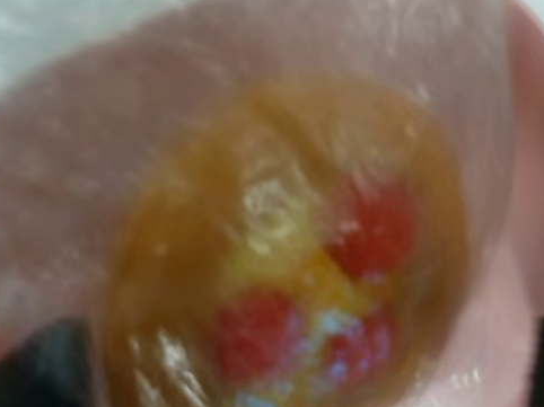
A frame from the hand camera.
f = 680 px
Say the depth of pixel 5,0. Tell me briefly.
Estimated at 157 mm.
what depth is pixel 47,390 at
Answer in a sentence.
It's roughly 94 mm from the lens.
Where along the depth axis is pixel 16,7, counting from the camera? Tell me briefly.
158 mm.
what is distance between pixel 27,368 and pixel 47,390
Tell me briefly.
Approximately 4 mm.
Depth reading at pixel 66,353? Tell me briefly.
Somewhere near 102 mm.
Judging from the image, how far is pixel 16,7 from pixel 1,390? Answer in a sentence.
My estimate is 101 mm.
